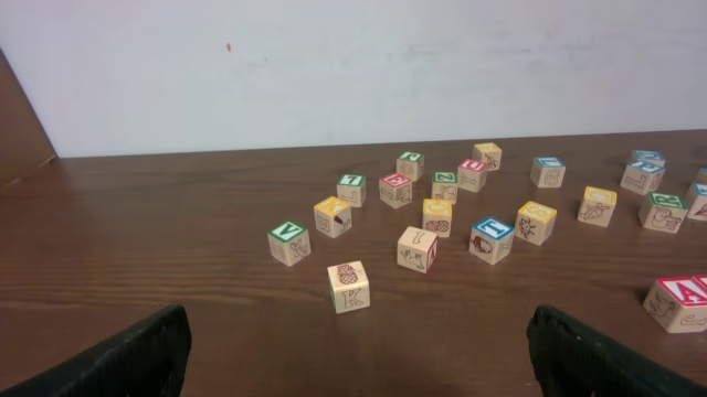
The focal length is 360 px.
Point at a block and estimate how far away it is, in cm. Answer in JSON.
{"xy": [675, 302], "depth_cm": 26.5}
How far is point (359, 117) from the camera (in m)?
0.601
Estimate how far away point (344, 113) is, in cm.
59.7
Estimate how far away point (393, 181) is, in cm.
43.8
